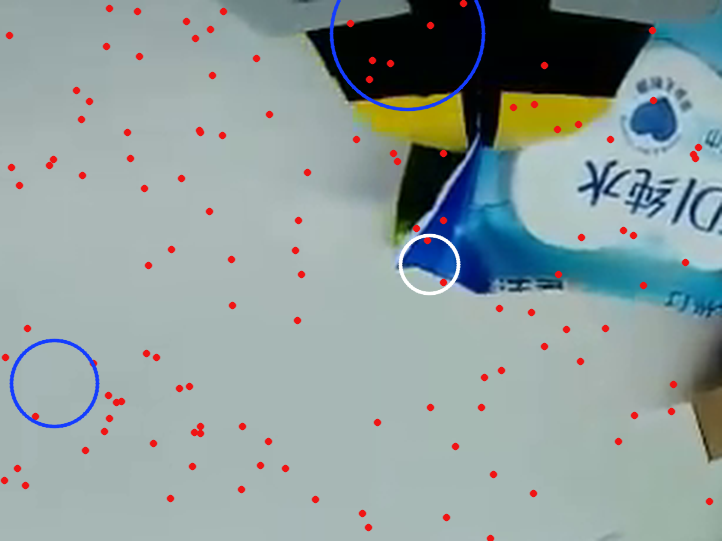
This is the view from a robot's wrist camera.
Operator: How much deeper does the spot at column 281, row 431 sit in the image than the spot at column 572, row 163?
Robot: Just about 3.0in.
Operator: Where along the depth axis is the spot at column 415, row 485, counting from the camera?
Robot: It's about 9.2in away.
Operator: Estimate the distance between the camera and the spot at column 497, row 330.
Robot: Around 7.9in.
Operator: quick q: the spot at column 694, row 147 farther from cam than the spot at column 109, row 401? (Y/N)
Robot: N
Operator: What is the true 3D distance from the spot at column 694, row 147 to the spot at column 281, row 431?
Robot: approx 7.4in
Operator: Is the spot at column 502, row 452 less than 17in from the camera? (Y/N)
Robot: Y
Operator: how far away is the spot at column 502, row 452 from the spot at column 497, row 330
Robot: They're about 3.1in apart.
